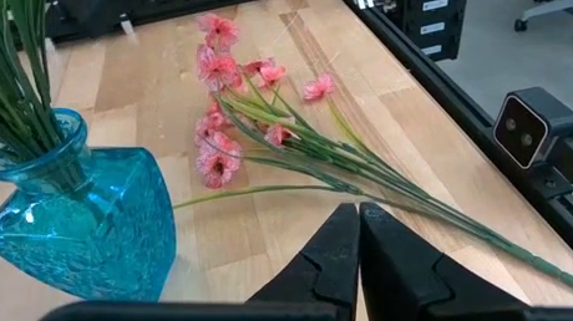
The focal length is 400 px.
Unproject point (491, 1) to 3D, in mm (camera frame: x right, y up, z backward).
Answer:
(1183, 917, -2239)

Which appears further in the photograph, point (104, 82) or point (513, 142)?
point (104, 82)

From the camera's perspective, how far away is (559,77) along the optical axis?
165.6 centimetres

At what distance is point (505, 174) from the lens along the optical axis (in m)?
0.30

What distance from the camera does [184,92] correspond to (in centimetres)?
44.3

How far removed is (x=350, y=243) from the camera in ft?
0.26

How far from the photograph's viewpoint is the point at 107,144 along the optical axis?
1.295 feet

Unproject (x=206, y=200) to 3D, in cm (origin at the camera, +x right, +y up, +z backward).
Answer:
(-6.3, -3.2, -32.4)

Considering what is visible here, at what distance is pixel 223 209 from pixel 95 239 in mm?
123

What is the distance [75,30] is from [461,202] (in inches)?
21.34

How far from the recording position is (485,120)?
34.4 cm

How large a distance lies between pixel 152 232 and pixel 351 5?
1.424 feet

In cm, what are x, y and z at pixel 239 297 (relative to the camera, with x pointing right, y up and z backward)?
(-2.9, -8.8, -26.0)

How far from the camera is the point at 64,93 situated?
47.5cm

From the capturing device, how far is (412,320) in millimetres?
61

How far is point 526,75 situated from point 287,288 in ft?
6.49

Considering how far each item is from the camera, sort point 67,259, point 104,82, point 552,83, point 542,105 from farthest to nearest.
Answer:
point 552,83
point 104,82
point 542,105
point 67,259

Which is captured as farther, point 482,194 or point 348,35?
point 348,35

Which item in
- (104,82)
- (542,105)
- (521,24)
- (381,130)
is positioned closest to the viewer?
(542,105)

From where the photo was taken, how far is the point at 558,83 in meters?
1.62

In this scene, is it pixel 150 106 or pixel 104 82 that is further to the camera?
pixel 104 82

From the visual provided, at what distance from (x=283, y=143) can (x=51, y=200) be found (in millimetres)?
190

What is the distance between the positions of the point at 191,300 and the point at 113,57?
37.7cm
